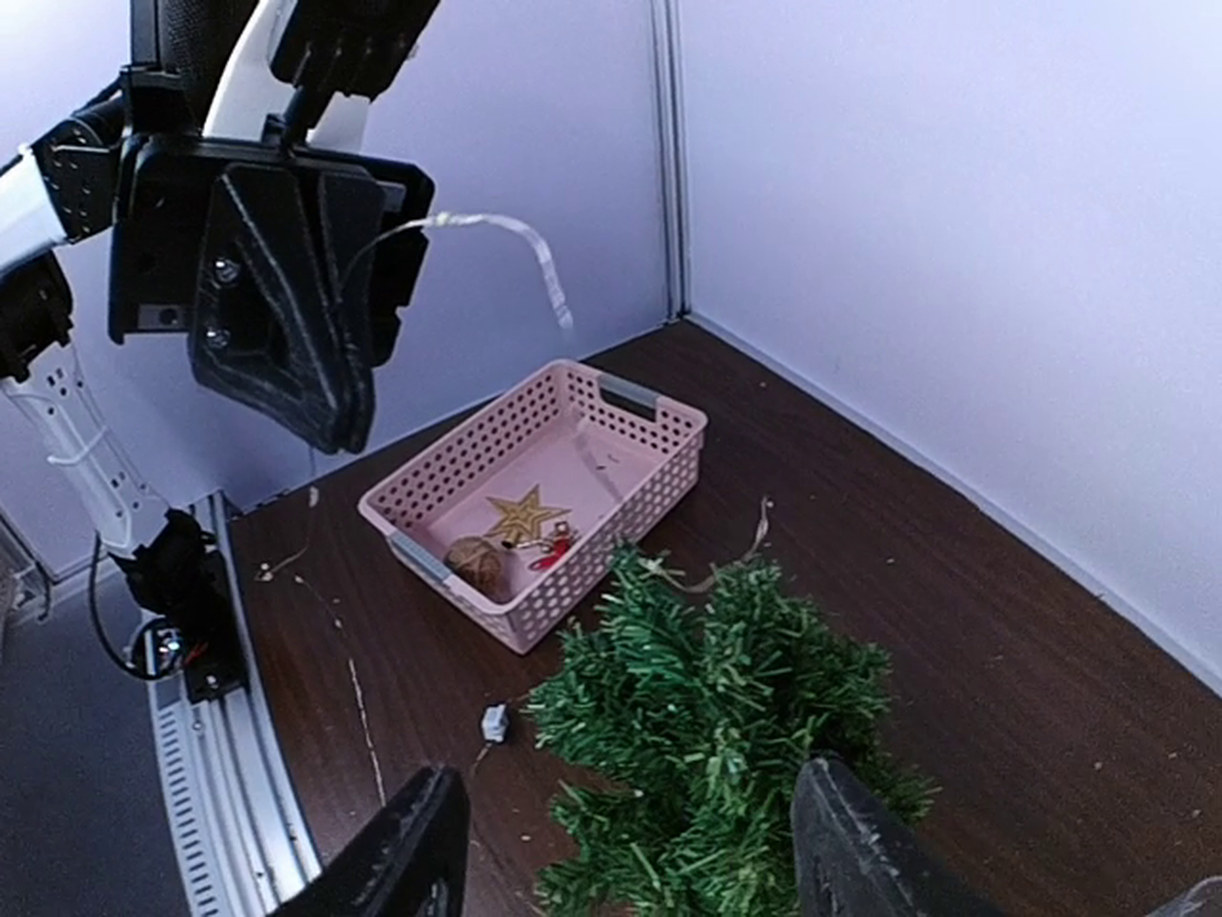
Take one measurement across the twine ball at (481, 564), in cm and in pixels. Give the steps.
Physical size: about 5.4 cm
Opposite edges: (455, 543), (501, 580)
Apparent size = sqrt((501 - 455)^2 + (580 - 543)^2) = 59 px
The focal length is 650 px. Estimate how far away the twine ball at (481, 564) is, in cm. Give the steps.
Distance = focal length * physical size / apparent size = 650 * 5.4 / 59 = 59.5 cm
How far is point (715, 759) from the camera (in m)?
0.197
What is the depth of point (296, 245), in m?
0.136
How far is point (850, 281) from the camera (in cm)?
70.3
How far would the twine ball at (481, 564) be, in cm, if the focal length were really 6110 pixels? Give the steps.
Distance = focal length * physical size / apparent size = 6110 * 5.4 / 59 = 559.2 cm
